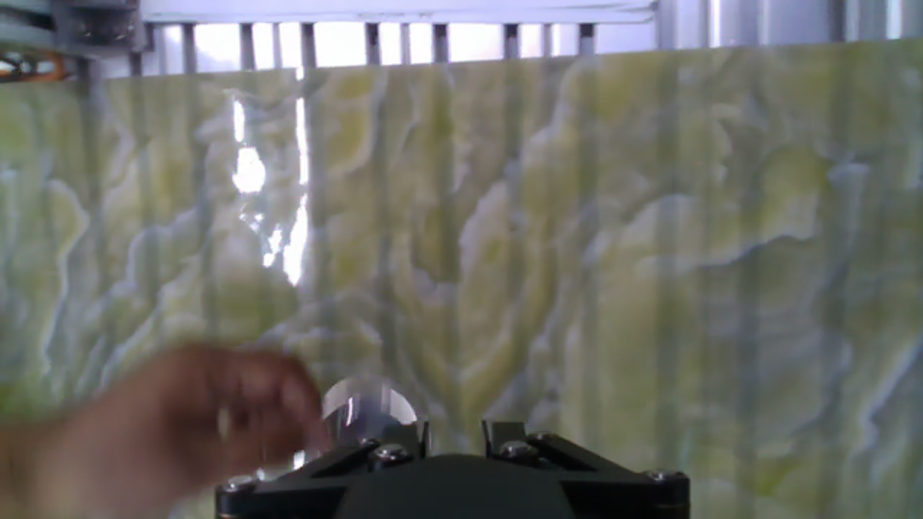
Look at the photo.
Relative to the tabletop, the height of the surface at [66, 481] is 16.0 cm.
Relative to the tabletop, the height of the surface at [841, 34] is 0.0 cm.
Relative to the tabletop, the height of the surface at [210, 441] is 13.7 cm.
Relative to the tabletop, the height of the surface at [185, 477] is 14.5 cm.
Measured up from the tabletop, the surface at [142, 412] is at 14.9 cm.
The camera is 35.6 cm above the tabletop.
